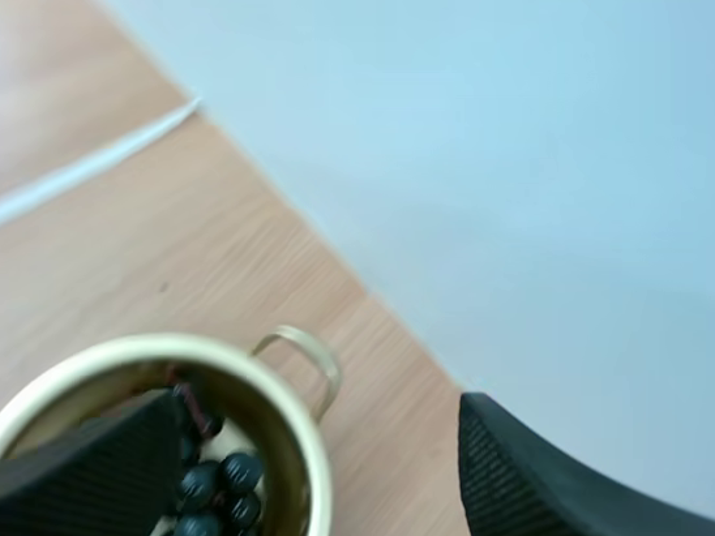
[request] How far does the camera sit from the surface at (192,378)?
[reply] 28 centimetres
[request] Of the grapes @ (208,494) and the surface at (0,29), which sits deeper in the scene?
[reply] The surface at (0,29)
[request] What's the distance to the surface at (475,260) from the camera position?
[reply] 30 centimetres
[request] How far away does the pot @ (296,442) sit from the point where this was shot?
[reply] 27 centimetres
